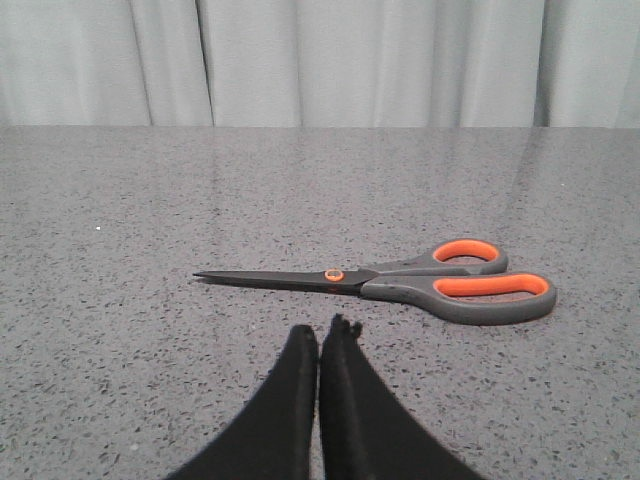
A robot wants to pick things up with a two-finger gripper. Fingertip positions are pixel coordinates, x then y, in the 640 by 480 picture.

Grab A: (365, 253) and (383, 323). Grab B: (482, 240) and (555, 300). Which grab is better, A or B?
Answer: A

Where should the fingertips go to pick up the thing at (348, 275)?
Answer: [[356, 265], [384, 312]]

